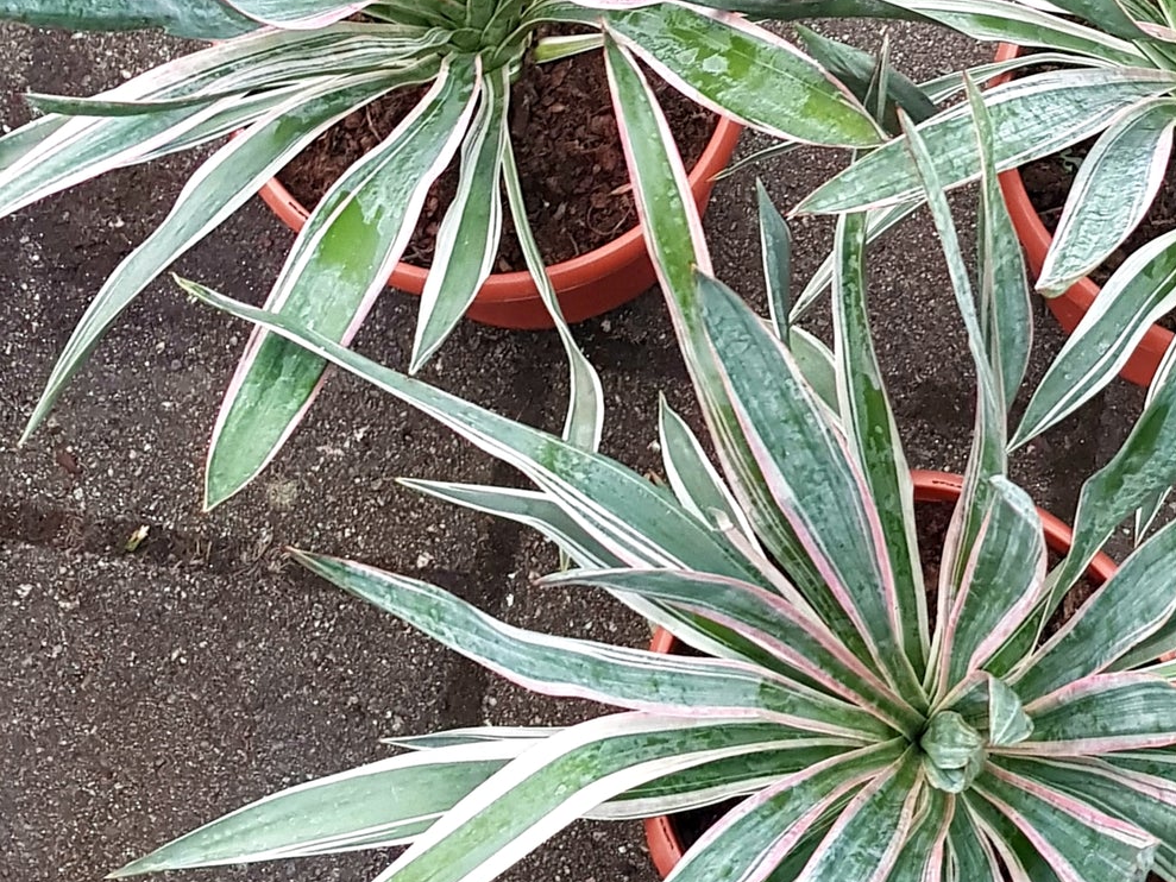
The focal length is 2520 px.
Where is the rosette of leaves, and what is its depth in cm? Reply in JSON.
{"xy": [859, 802], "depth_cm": 89.8}
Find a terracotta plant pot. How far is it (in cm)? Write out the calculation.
Position in the image: (662, 642)
Opposite edges: (651, 865), (1061, 522)
Apparent size = √((1061 − 651)² + (865 − 522)²) = 535 px
Real size ≈ 22.8 cm
Depth = focal length × real size ÷ apparent size = 2520 × 22.8 ÷ 535 = 107.4 cm
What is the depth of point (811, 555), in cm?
92.0
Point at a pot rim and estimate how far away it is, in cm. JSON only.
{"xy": [1159, 333], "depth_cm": 108.3}
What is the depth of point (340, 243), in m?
0.966
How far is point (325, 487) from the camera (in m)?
1.273
